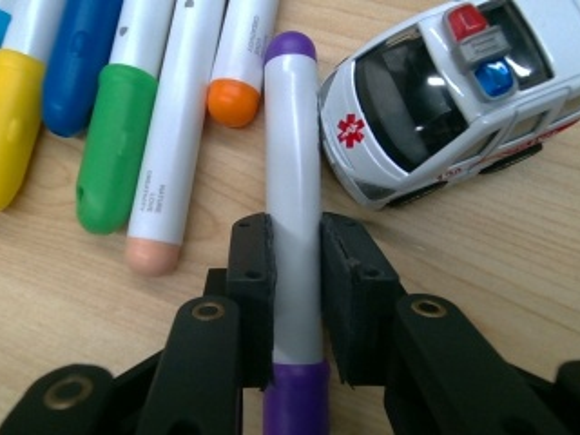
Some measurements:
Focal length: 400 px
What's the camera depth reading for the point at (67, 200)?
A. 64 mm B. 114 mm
B. 114 mm
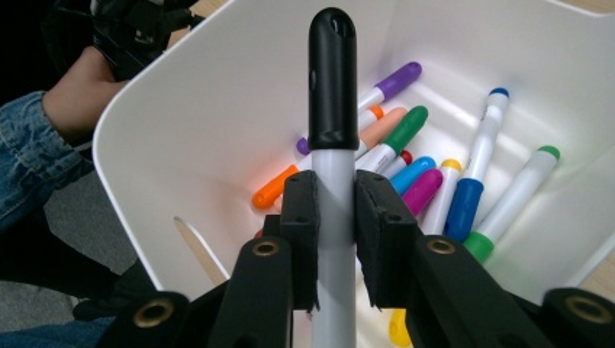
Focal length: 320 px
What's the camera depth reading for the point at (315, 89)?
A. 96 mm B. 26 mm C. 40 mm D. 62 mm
A. 96 mm
